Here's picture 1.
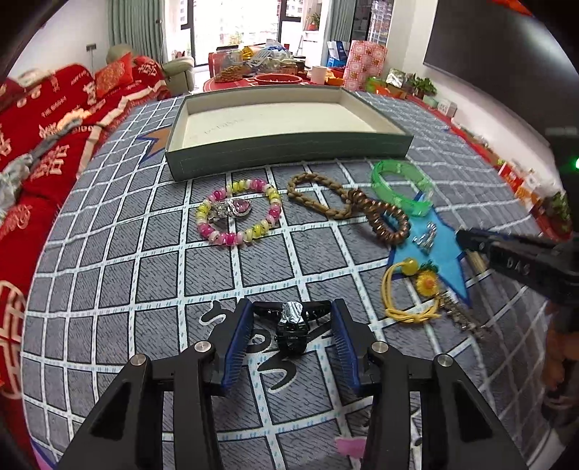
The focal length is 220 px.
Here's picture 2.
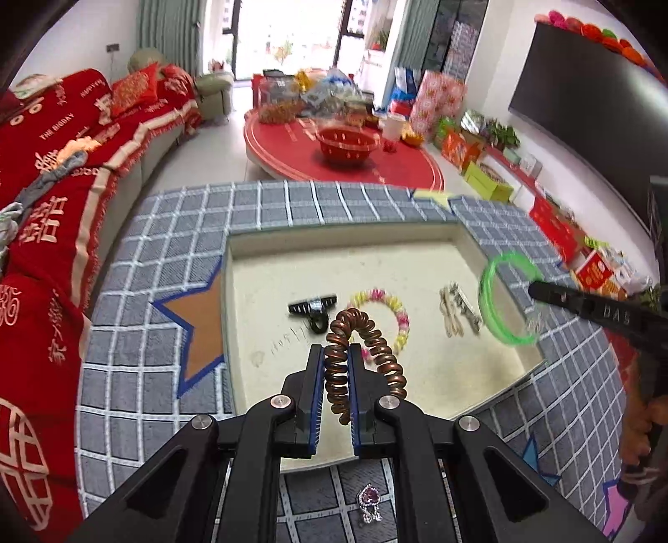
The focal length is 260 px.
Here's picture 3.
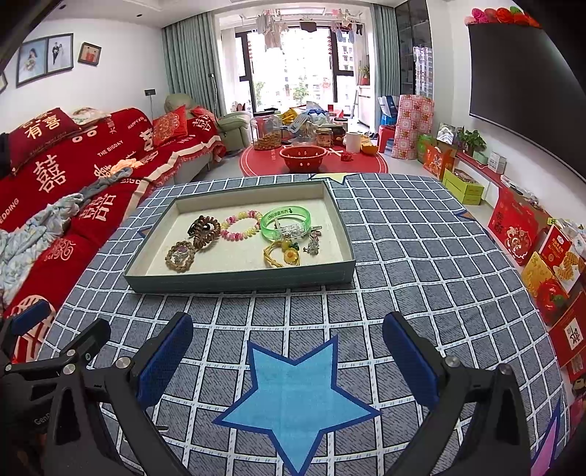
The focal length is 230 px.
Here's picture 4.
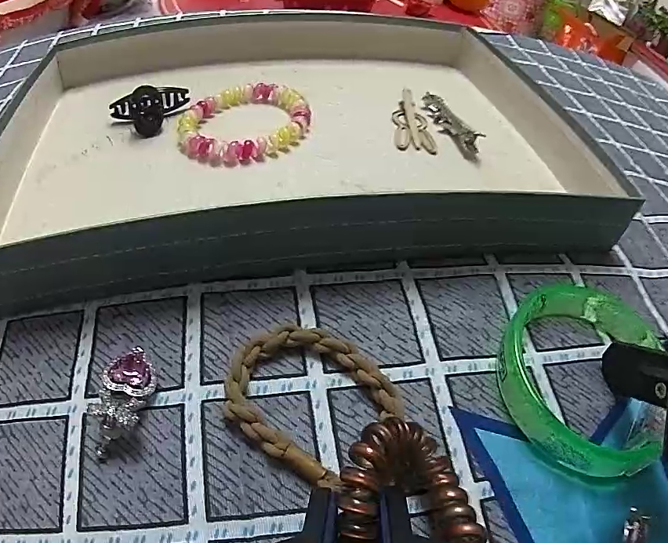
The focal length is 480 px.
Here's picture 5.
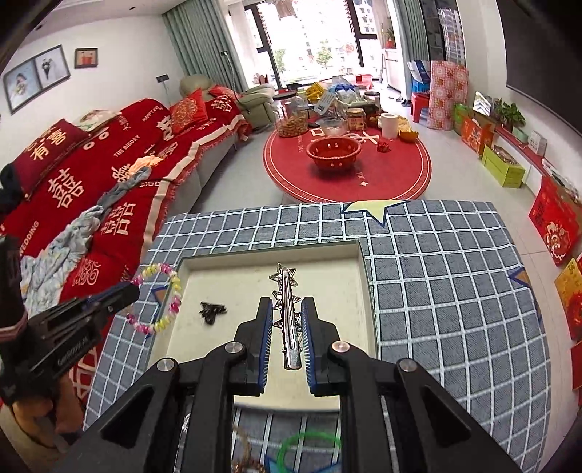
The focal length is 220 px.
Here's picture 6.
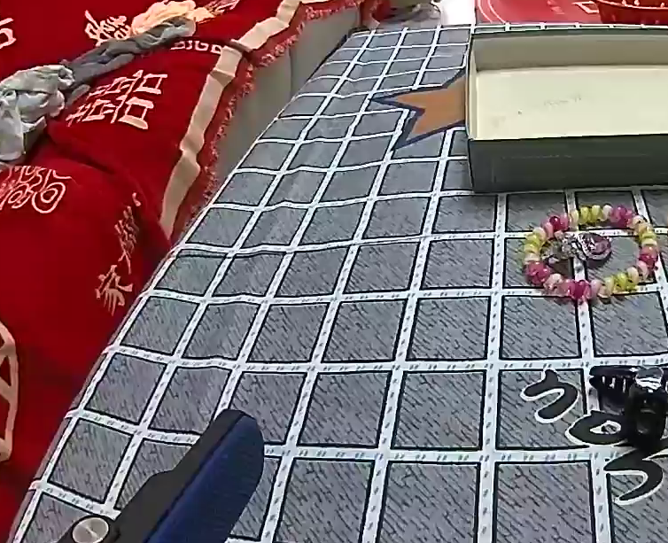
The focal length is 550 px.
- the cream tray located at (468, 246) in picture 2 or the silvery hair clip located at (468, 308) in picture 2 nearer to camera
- The silvery hair clip
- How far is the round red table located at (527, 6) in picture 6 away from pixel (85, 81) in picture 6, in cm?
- 101.6cm
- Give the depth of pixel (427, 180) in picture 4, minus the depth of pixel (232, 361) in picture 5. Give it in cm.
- 15.6cm
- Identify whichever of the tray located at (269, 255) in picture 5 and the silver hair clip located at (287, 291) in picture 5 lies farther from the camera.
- The tray
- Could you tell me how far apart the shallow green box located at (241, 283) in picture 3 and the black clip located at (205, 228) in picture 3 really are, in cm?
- 14.6cm
